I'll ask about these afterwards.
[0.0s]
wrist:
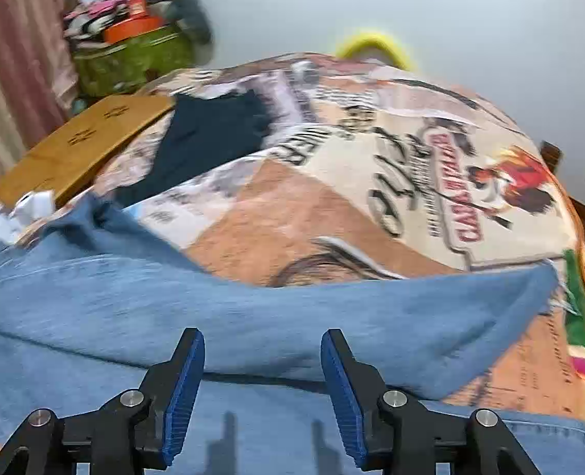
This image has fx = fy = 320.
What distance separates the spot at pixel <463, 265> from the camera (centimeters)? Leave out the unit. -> 34.6
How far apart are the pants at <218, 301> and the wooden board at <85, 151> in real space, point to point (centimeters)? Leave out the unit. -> 64.9
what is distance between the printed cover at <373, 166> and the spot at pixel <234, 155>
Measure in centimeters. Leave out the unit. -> 18.3
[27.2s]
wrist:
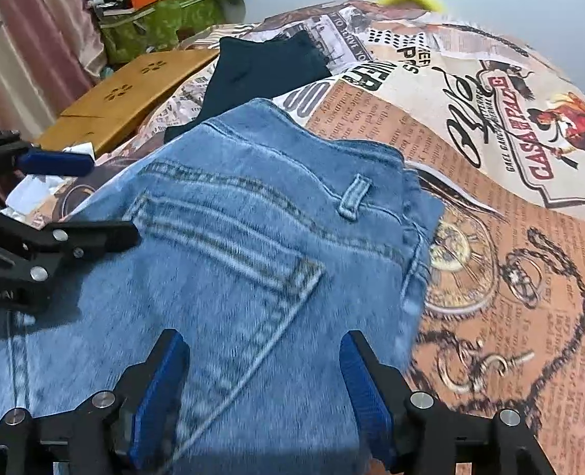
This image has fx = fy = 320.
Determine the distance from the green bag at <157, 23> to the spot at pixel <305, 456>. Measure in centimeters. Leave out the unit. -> 166.0
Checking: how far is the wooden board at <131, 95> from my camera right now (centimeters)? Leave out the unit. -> 62.5
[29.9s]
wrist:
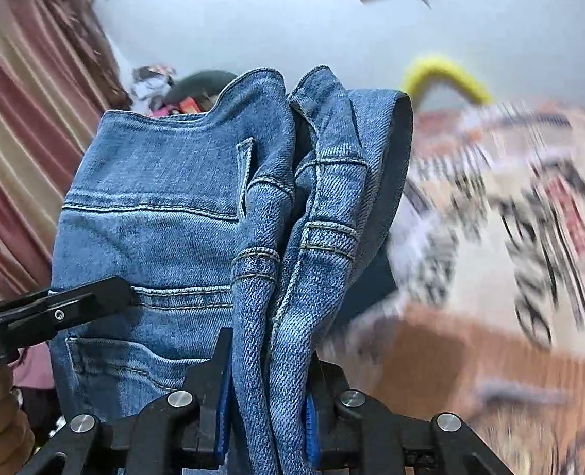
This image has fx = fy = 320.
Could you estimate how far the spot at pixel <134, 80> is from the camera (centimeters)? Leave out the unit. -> 171.6
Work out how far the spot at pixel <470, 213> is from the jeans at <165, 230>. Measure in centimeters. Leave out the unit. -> 40.5
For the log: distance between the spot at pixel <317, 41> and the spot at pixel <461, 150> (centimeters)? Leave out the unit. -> 106.7
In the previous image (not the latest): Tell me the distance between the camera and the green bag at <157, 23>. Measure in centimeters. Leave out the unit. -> 116.1
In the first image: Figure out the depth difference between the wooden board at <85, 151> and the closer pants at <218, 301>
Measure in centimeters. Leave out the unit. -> 41.4
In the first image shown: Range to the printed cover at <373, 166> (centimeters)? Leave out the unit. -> 41.2
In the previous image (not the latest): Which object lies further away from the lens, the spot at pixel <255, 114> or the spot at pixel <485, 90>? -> spot at pixel <485, 90>
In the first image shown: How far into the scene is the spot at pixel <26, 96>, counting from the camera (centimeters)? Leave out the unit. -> 108.4
